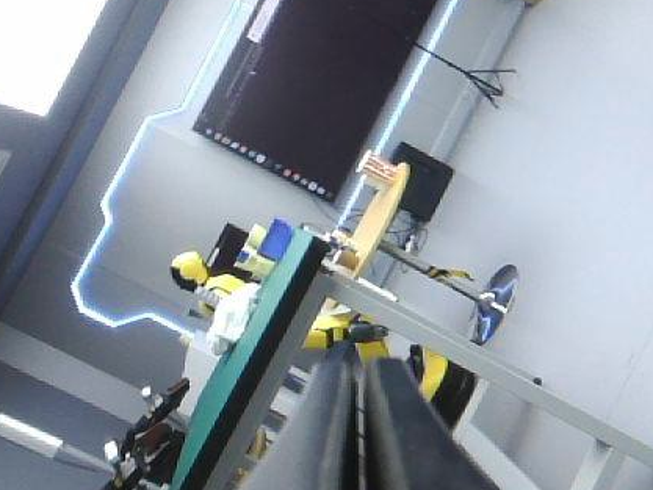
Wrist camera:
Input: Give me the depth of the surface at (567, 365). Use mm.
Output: around 2653 millimetres
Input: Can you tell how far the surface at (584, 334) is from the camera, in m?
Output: around 2.636 metres
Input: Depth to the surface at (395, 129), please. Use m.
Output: around 5.747 metres
